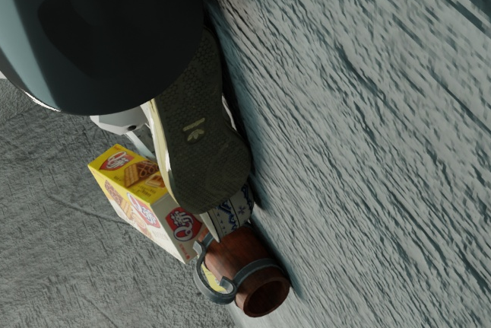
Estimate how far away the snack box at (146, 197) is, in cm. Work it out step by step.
Edges: (107, 149), (192, 260)
Real span ≈ 20.4 cm
Span in pixels = √((192 − 107)² + (260 − 149)²) = 140 px
Focal length ≈ 700 px
Depth = focal length × real span ÷ span in pixels = 700 × 20.4 ÷ 140 = 102.0 cm
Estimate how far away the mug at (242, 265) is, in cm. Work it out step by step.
Edges: (195, 281), (291, 282)
Real span ≈ 11.9 cm
Span in pixels = √((291 − 195)² + (282 − 281)²) = 96 px
Depth = focal length × real span ÷ span in pixels = 700 × 11.9 ÷ 96 = 86.8 cm
